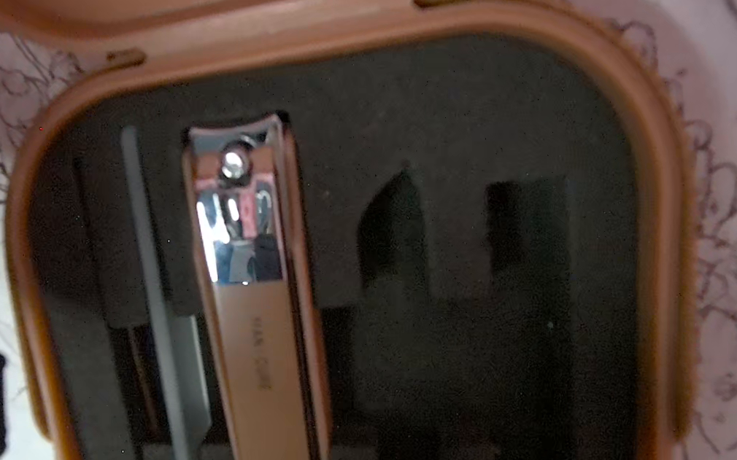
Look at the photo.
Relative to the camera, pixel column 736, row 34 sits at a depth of 8.8cm.
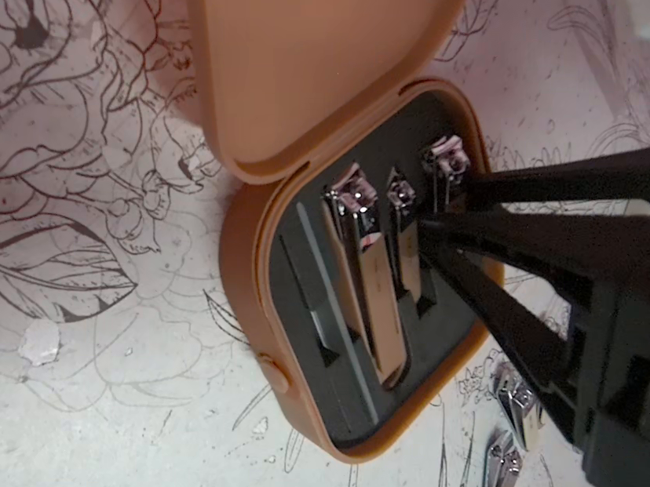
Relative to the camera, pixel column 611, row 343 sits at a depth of 15.0cm.
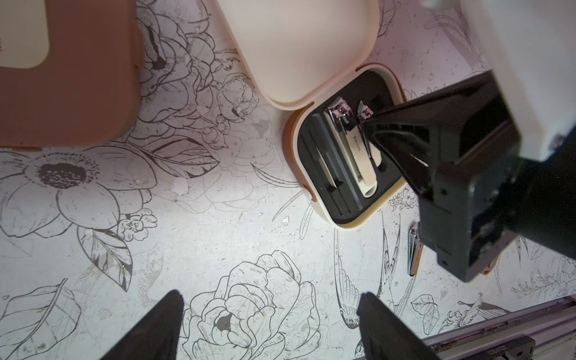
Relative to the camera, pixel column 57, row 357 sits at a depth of 14.1cm.
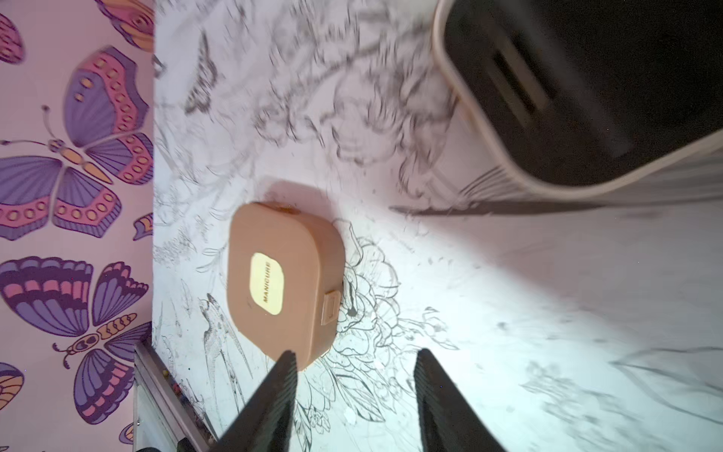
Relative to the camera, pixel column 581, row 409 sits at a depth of 11.2cm.
